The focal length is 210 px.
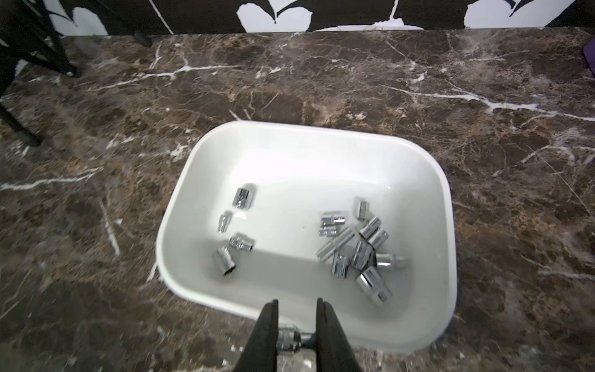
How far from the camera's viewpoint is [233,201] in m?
0.248

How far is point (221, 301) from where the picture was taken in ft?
0.531

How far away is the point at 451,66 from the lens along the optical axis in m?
0.305

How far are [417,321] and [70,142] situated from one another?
0.528 m

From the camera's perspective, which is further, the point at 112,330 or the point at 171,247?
the point at 112,330

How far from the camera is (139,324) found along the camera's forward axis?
0.741 ft

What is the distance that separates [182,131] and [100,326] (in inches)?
9.65

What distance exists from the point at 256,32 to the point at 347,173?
0.321m

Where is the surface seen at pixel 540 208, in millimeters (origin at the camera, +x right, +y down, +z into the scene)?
(263, 18, 223)

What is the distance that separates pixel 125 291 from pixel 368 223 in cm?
28.7

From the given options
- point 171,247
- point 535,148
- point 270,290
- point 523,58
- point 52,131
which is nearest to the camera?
point 171,247

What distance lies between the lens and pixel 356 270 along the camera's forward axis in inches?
8.45

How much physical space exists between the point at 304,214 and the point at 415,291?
127 mm

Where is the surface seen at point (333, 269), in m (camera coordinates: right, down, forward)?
(0.040, 0.076, 0.215)

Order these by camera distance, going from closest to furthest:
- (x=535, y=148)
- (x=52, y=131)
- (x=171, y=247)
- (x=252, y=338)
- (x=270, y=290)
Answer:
(x=252, y=338)
(x=171, y=247)
(x=270, y=290)
(x=535, y=148)
(x=52, y=131)

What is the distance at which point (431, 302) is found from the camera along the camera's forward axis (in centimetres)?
16.4

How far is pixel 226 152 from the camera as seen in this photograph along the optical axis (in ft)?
0.824

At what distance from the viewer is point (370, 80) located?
0.313 metres

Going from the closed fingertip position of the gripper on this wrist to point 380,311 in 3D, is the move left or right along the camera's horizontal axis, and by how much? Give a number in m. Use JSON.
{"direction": "right", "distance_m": 0.080}

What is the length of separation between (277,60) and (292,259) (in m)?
0.304

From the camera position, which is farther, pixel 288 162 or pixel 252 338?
pixel 288 162

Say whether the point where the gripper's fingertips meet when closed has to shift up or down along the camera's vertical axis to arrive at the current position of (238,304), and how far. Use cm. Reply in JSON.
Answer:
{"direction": "down", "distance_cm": 3.2}

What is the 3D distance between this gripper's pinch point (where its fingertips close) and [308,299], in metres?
0.127

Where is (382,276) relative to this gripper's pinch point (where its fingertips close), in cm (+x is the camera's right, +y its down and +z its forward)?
(8.5, 2.8, 10.8)

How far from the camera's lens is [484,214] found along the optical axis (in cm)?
22.7

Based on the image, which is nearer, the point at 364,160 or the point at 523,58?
the point at 364,160

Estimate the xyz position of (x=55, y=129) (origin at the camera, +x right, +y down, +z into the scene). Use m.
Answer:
(-0.410, -0.098, 0.358)
